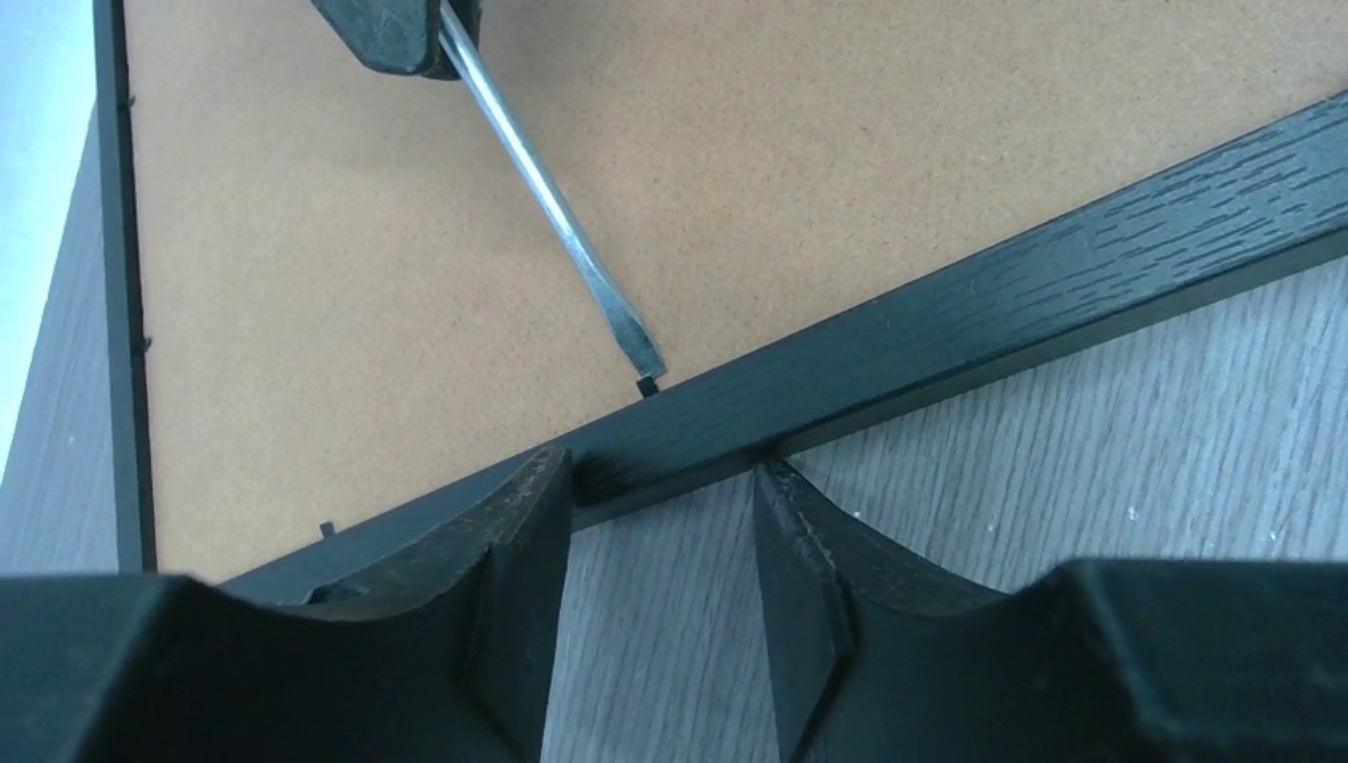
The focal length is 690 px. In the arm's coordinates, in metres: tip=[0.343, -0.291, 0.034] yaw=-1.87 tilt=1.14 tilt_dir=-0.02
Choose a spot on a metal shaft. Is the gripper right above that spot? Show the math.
Metal shaft: pixel (620, 313)
Going straight down, the gripper lands at: (662, 468)
Gap right in the picture ≈ -0.005 m
Gap up in the picture ≈ 0.034 m
Picture right, in the arm's axes = (cos(yaw), sin(yaw)) = (cos(-1.87), sin(-1.87)) = (-0.295, -0.956)
Picture up, in the arm's axes = (-sin(yaw), cos(yaw)) = (0.956, -0.295)
Move = gap right · picture right + gap up · picture up = -0.005 · (-0.295, -0.956) + 0.034 · (0.956, -0.295) = (0.034, -0.005) m
Goal = tip + move = (0.343, -0.291) + (0.034, -0.005) = (0.377, -0.296) m
Distance to move = √(0.034² + (-0.005)²) = 0.034 m
Lined up (within 0.02 m)? 0.034 ≥ 0.02, so no
